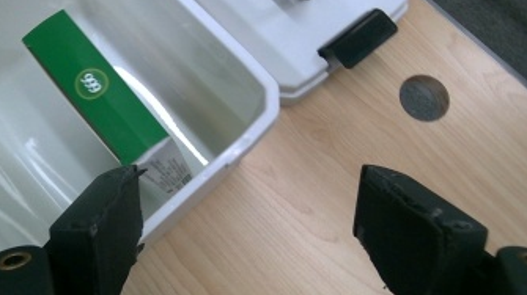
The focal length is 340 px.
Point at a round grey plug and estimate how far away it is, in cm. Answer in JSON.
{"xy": [425, 98], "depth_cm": 33.0}
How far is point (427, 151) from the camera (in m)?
0.317
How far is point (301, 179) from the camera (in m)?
0.309
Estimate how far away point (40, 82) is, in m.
0.320
